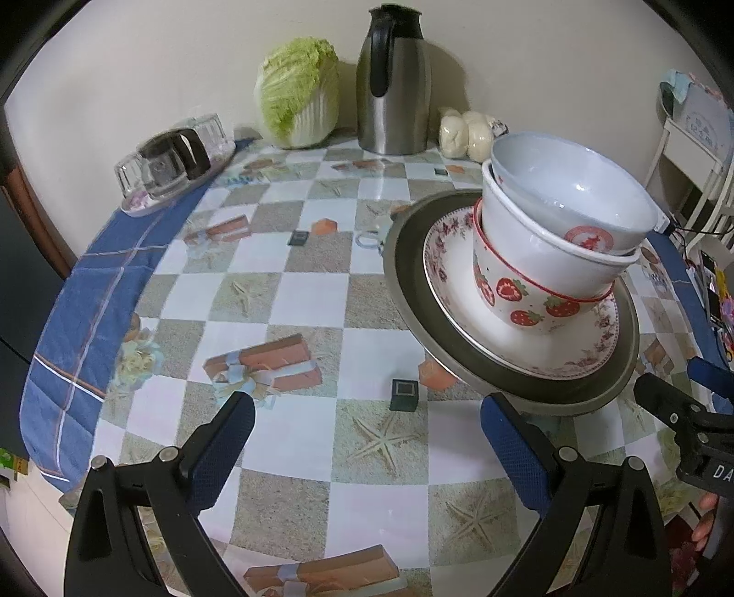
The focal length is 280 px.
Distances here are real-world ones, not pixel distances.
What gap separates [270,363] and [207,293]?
0.113 metres

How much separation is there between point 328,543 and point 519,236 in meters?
0.216

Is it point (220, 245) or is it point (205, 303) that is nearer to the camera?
point (205, 303)

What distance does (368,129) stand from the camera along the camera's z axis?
15.60 inches

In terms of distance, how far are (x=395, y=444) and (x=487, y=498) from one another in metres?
0.080

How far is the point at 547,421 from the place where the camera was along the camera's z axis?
179 mm

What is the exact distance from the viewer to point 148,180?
34.8cm

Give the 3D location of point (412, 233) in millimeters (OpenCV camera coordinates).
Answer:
(37, -65, 216)

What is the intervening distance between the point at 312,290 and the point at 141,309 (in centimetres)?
20.7

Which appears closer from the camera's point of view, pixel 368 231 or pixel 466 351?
pixel 466 351

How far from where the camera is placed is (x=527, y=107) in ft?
1.329

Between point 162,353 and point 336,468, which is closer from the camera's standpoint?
point 336,468

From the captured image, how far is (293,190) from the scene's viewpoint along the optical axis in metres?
0.352

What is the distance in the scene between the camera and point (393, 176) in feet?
1.205

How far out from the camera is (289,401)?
0.197 m

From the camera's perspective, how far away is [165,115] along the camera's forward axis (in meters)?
0.413

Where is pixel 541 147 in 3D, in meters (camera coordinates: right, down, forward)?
(0.125, -0.119, 0.145)
